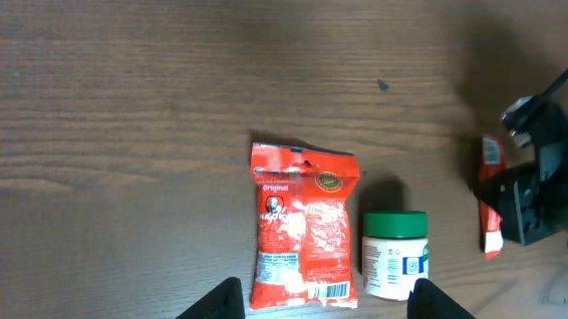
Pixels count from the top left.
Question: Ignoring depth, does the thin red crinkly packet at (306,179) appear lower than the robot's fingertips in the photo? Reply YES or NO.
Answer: NO.

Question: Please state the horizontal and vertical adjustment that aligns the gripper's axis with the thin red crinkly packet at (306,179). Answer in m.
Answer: The sideways and vertical offset from the gripper's axis to the thin red crinkly packet at (306,179) is 0.017 m left and 0.071 m down.

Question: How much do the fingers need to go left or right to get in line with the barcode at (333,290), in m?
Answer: For the fingers to line up with the barcode at (333,290), the hand should shift 0.010 m right.

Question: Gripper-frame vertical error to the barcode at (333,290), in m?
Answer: In the gripper's own frame, the vertical correction needed to align with the barcode at (333,290) is 0.172 m down.

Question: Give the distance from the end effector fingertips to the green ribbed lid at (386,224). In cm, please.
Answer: The gap between the jaw tips and the green ribbed lid at (386,224) is about 23.1 cm.

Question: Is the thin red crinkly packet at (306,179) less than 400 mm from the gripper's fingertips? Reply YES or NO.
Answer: YES.

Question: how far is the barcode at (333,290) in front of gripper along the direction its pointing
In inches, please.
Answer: Along where the gripper points, the separation between its tips and the barcode at (333,290) is 6.9 in.

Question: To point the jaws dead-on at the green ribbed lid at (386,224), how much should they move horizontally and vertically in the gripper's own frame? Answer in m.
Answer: To line the gripper up with the green ribbed lid at (386,224) in its own frame, it should move 0.062 m right and 0.106 m down.

